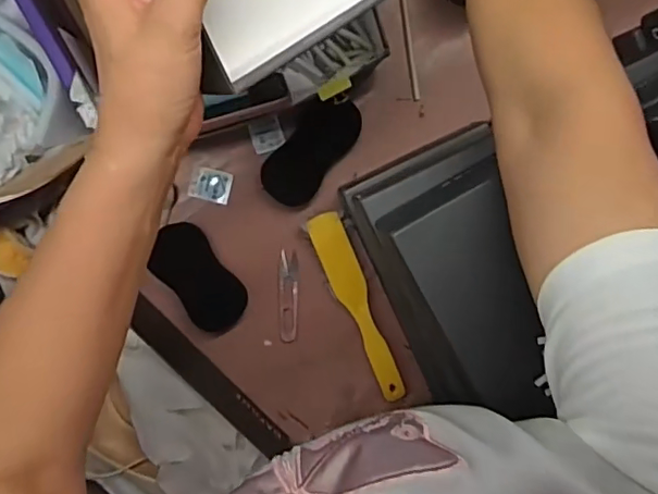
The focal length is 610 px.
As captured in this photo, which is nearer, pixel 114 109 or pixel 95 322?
pixel 114 109

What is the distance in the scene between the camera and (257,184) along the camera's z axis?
0.672m

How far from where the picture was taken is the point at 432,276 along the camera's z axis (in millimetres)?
408

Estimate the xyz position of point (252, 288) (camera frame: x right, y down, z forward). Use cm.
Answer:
(-8.6, 4.8, 69.1)

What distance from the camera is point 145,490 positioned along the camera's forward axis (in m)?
0.632

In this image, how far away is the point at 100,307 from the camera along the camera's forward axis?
329mm

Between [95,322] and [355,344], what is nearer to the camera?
[95,322]

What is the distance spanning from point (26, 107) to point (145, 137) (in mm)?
289

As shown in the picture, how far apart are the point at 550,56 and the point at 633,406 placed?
0.190 metres

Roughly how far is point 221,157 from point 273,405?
0.954 ft

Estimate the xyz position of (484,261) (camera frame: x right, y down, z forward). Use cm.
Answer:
(10.1, 0.9, 39.4)

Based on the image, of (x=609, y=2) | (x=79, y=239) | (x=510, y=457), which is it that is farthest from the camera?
(x=609, y=2)

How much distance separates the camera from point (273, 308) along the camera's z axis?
2.282ft

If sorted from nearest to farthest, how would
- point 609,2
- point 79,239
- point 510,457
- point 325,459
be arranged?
point 510,457 < point 79,239 < point 325,459 < point 609,2

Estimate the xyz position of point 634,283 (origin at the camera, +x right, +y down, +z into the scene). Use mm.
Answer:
(136, 16, 270)

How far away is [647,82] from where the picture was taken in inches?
19.03

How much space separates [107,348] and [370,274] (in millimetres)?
362

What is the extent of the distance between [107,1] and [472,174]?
0.956 feet

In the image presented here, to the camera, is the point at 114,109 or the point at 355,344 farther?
the point at 355,344

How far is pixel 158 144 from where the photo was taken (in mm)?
305

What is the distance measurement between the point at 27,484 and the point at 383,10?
1.828 feet

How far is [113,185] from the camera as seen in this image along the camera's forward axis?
0.307 metres

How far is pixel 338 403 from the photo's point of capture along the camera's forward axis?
27.83 inches
